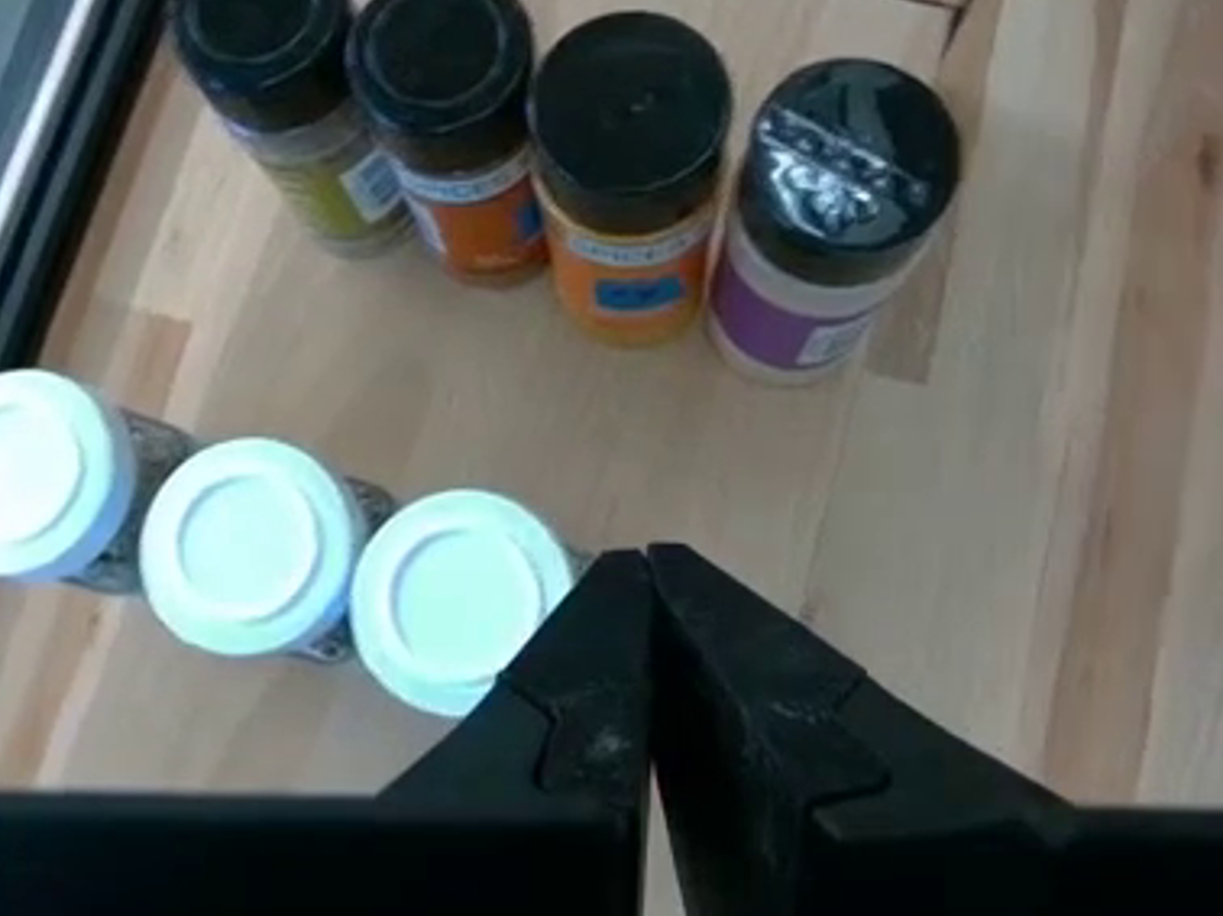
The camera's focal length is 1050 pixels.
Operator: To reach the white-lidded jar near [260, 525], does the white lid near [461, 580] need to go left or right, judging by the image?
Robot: Left.
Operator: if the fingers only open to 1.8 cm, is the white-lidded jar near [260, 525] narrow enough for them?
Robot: No.
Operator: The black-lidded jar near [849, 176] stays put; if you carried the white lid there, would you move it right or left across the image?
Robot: Right.
